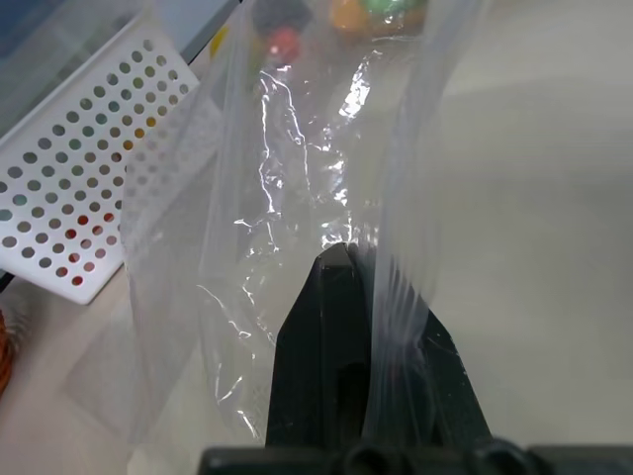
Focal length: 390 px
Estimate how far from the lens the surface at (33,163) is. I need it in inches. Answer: Approx. 12.2 in.
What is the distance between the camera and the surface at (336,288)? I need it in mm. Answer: Approx. 74 mm.
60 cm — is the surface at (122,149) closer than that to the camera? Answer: Yep.
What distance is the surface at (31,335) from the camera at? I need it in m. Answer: Approx. 0.385 m.
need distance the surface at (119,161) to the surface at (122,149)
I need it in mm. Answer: Approx. 11 mm.
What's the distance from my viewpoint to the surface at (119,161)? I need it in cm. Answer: Approx. 35.1 cm.
